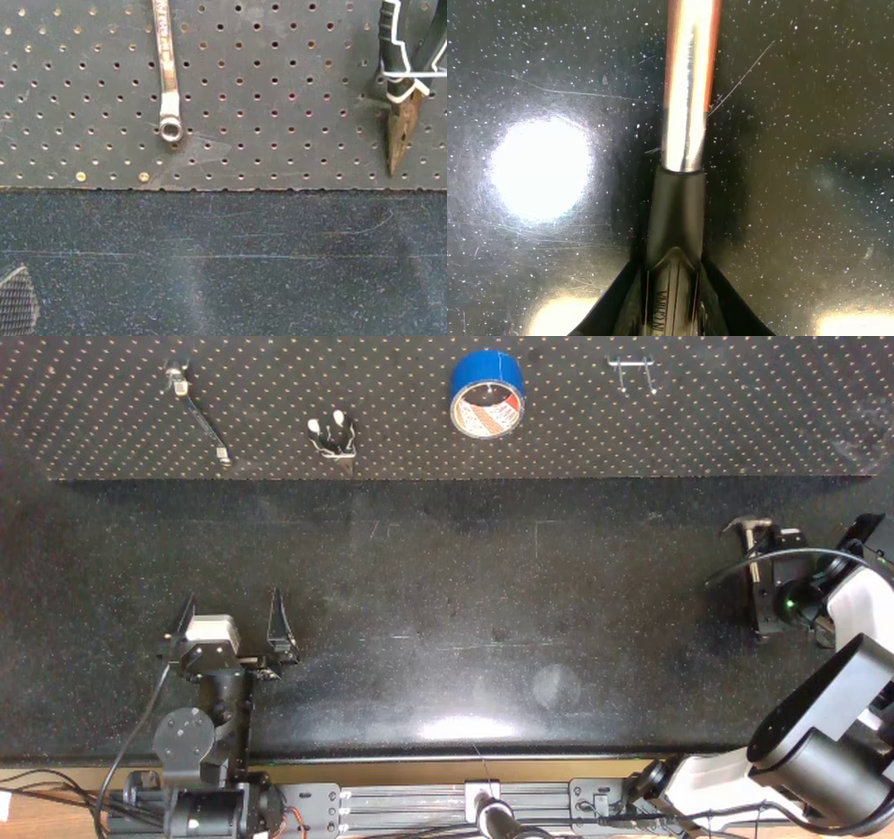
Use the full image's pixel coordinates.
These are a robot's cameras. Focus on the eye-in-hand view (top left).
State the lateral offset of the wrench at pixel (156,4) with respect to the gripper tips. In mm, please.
Just about 71 mm to the left.
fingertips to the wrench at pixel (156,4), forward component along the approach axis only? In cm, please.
23.6 cm from the fingertips.
